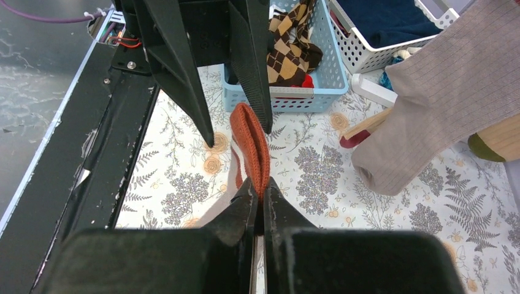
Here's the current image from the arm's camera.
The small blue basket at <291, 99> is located 323 millimetres from the end effector's fingertips.
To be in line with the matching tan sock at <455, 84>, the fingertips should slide 154 millimetres to the right.
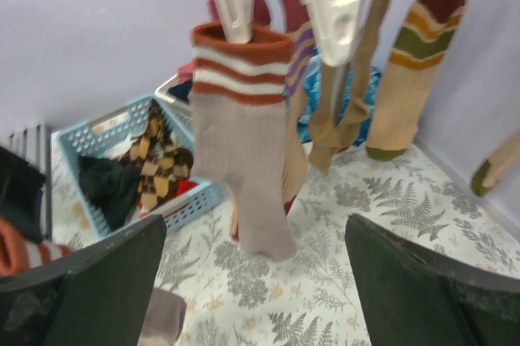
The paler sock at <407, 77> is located 387 millimetres from the end effector's fingertips.
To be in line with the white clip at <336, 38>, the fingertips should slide 39 millimetres to the right.
